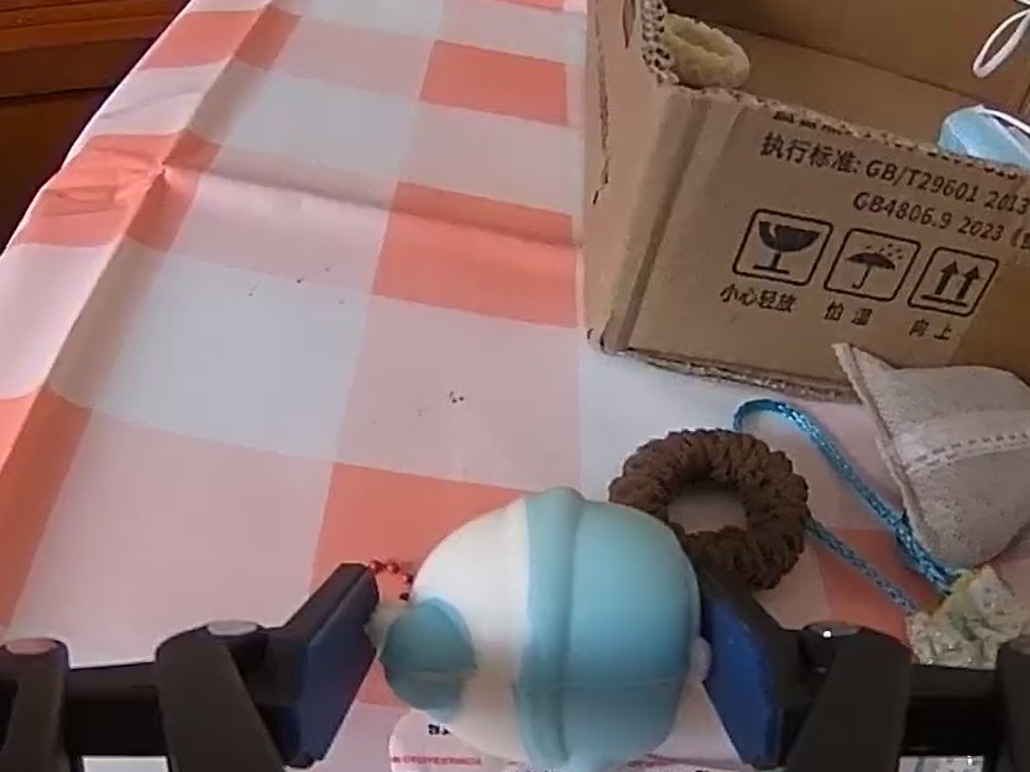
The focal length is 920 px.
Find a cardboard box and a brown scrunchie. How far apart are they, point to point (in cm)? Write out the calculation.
Cardboard box: pixel (790, 215), depth ≈ 20.4 cm
Brown scrunchie: pixel (686, 461), depth ≈ 20.0 cm
Offset across the image ≈ 6.1 cm
Depth offset = 20.4 - 20.0 = 0.4 cm
Straight-line distance = √(offset across the image² + depth offset²) = √(6.1² + 0.4²) = 6.1 cm
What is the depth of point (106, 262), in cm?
21.7
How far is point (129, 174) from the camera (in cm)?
24.8
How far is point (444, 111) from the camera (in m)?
0.317
